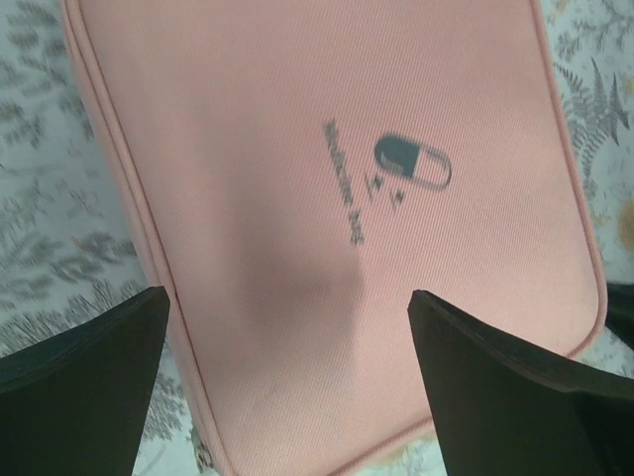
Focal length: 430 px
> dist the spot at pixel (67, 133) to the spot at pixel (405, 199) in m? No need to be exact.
~0.19 meters
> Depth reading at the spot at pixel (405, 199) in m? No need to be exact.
~0.19 meters
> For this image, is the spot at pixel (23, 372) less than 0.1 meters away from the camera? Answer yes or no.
yes
